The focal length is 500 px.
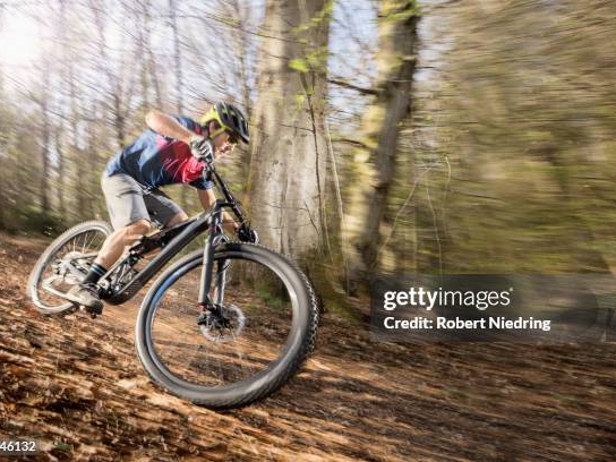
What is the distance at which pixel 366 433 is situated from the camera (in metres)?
2.81

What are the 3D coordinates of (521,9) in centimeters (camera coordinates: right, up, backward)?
(181, 188, -427)

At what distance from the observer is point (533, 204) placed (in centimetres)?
487

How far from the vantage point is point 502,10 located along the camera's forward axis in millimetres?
4301

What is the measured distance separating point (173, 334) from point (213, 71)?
2.93m

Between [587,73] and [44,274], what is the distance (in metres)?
4.80

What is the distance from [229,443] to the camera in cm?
240

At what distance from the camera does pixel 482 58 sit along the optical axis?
14.8 feet

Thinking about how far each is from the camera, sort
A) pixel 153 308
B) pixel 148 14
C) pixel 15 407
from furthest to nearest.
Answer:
pixel 148 14 > pixel 153 308 > pixel 15 407

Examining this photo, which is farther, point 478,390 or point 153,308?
point 478,390

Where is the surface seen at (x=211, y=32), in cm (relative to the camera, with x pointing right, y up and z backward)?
(-96, 196, -497)

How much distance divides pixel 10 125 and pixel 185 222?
3.94m

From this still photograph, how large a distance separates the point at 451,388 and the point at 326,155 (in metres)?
2.23

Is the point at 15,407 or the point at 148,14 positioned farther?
the point at 148,14

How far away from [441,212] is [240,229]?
2948 millimetres

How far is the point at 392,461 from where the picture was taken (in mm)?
2598

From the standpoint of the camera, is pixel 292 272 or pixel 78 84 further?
pixel 78 84

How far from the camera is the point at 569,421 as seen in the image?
3.29 meters

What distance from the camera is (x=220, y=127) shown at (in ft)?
10.0

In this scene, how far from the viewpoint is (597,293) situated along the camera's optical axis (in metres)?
5.21

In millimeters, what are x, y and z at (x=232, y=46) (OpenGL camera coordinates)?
(-739, 1806, -4934)

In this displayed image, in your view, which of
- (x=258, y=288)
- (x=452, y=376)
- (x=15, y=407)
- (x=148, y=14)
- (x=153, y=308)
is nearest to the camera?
(x=15, y=407)

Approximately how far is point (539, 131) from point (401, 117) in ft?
4.40
